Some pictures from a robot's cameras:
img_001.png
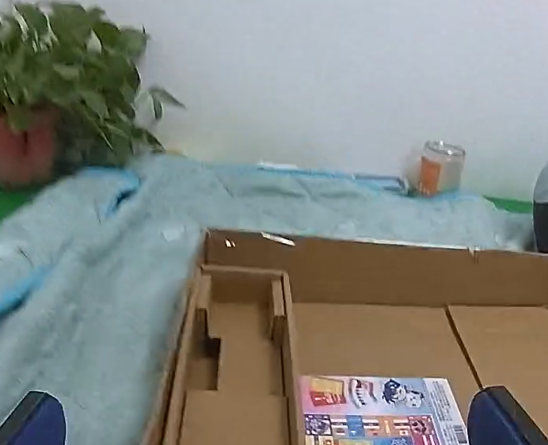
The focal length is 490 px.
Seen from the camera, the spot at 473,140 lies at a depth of 1099 millimeters.
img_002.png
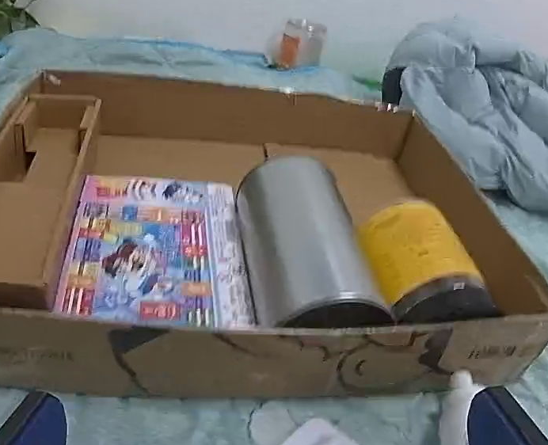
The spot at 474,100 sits 707 millimeters from the camera.
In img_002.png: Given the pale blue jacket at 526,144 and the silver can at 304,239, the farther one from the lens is the pale blue jacket.
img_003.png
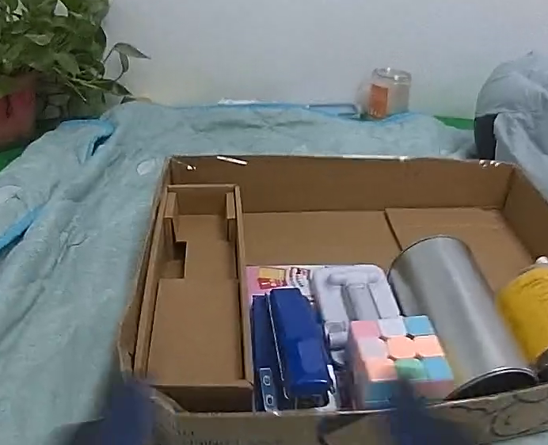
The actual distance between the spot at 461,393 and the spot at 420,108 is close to 1024 millimeters.
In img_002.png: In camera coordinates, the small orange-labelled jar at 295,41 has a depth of 1048 millimeters.
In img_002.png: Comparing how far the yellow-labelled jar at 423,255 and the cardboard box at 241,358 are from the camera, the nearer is the cardboard box.
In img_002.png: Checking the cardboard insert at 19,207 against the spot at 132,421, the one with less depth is the spot at 132,421.
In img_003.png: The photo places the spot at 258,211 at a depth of 700 millimeters.
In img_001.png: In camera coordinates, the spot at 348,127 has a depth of 1090 millimeters.
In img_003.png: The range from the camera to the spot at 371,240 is 644 millimeters.
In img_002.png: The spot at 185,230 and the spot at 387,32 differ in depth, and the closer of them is the spot at 185,230.
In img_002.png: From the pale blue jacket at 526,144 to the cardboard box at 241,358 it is 599 millimeters.
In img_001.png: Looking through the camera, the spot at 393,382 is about 408 millimeters away.
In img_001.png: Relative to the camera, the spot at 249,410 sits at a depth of 355 millimeters.
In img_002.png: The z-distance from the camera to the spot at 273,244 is 368 millimeters.
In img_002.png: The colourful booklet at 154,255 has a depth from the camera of 384 millimeters.
